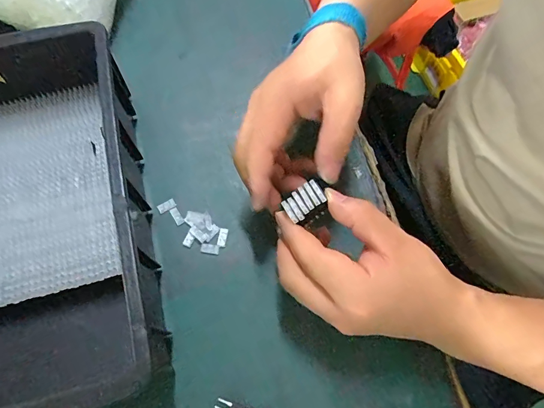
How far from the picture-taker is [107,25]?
0.402 m

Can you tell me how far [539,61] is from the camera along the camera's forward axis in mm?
254

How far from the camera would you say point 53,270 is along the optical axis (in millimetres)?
271

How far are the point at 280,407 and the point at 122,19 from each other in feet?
1.430

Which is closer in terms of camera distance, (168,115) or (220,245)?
(220,245)

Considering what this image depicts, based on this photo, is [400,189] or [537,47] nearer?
[537,47]

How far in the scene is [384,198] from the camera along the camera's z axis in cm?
32.7

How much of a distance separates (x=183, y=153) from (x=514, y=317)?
0.298m

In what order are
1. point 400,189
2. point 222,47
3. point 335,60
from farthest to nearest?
point 400,189 → point 222,47 → point 335,60

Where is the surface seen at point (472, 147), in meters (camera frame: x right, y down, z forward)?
(0.179, -0.050, 0.318)

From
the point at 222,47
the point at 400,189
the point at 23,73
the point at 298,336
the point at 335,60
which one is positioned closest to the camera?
the point at 335,60

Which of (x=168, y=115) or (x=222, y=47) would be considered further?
(x=222, y=47)

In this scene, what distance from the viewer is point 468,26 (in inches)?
47.71

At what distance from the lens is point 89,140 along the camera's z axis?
1.044 feet

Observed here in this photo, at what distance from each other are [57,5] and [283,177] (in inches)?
11.93

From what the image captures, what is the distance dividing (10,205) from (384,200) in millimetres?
318

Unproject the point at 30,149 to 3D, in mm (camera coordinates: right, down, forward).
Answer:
(-211, -47, 312)

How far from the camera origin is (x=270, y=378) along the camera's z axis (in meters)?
0.268

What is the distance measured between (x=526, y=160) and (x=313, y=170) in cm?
16.6

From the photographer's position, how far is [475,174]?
324mm

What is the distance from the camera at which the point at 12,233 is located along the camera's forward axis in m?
0.283

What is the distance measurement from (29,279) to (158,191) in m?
0.120

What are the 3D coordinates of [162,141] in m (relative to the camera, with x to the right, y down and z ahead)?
(-0.107, -0.061, 0.352)
